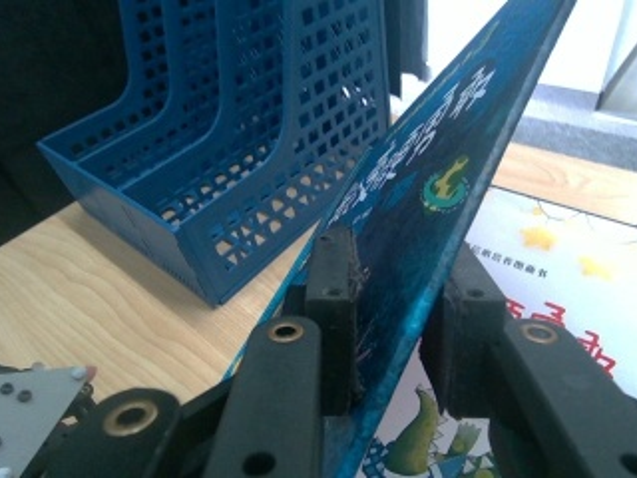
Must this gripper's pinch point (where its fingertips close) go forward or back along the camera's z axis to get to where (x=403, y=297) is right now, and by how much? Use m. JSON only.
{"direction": "back", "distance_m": 0.027}

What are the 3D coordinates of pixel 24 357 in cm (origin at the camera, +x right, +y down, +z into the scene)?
(-23.8, 9.6, 36.8)

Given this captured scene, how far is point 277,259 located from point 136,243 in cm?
13.8

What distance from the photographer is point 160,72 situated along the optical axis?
515 millimetres

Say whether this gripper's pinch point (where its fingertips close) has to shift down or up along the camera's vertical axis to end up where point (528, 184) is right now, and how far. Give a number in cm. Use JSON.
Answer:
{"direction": "up", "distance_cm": 6.0}

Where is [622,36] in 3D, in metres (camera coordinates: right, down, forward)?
(1.118, -0.745, 1.503)

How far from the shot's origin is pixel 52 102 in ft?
3.64

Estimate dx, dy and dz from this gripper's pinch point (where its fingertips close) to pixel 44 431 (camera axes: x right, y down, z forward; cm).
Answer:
(-12.6, 7.1, 6.9)

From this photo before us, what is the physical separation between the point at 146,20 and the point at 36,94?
0.77 meters

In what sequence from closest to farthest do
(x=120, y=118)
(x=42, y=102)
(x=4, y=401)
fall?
(x=4, y=401) → (x=120, y=118) → (x=42, y=102)

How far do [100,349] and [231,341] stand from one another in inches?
4.35

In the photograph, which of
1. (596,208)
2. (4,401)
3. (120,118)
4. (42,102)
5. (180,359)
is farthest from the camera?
(42,102)

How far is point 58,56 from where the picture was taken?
1078 mm

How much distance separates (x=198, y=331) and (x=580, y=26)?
5.693 feet

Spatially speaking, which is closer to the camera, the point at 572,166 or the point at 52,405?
the point at 52,405

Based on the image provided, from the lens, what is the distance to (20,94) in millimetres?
1056

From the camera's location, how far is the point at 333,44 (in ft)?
1.16

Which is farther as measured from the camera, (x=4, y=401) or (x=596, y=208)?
(x=596, y=208)

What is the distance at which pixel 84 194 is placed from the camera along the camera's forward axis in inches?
17.38

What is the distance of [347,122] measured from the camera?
0.40 metres

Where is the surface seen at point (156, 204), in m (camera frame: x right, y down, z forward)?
(-0.142, -0.031, 0.391)

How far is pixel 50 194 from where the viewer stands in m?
1.19

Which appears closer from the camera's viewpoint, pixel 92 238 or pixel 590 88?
pixel 92 238

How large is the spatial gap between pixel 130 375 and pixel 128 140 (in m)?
0.23

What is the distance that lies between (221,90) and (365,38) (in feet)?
0.44

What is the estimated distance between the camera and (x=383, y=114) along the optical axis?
435 millimetres

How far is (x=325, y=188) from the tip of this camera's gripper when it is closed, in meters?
0.31
